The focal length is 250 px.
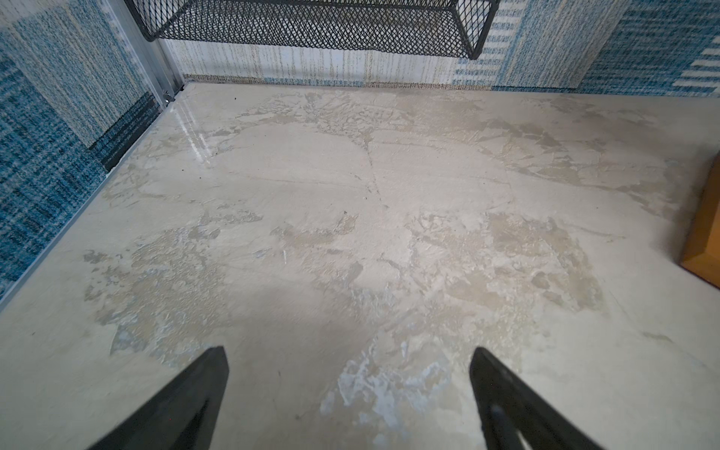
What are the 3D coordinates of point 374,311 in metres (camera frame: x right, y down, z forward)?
(0.020, 0.061, 0.174)

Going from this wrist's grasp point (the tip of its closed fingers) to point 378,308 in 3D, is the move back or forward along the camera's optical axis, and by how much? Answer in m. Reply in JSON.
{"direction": "forward", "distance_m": 0.081}

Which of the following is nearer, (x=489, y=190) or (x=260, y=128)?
(x=489, y=190)

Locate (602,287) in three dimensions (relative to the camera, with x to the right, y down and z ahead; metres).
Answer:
(0.191, 0.049, 0.187)

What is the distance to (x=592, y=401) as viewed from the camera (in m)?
0.146

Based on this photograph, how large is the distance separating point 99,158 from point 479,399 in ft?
1.411

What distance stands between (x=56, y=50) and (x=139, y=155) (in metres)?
0.127

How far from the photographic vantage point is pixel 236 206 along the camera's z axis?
228mm

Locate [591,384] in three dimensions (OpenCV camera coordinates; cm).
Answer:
(14.7, 9.3, 15.1)

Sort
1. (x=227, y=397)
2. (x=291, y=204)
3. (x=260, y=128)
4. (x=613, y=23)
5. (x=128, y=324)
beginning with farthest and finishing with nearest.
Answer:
(x=613, y=23), (x=260, y=128), (x=291, y=204), (x=128, y=324), (x=227, y=397)

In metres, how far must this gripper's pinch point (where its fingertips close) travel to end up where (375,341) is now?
0.076

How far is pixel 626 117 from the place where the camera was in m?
0.327

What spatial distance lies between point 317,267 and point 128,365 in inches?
4.96

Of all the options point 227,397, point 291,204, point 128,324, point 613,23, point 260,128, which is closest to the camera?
point 227,397

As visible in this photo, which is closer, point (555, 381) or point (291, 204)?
point (555, 381)

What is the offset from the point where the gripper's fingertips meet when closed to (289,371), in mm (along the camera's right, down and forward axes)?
(-33, 36, 58)

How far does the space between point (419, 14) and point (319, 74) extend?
15.1cm

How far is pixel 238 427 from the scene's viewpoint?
0.136m

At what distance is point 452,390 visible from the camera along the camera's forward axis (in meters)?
0.148

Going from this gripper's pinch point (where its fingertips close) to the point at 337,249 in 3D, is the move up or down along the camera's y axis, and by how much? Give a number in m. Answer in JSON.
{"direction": "up", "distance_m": 0.027}

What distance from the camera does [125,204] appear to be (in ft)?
0.747

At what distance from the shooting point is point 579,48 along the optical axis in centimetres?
35.7

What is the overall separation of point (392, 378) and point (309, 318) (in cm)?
6.2

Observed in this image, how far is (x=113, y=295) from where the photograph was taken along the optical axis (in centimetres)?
17.7

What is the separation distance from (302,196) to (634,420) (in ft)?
0.839

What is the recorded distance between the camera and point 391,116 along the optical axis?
0.321 meters

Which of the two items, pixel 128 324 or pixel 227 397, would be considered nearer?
pixel 227 397
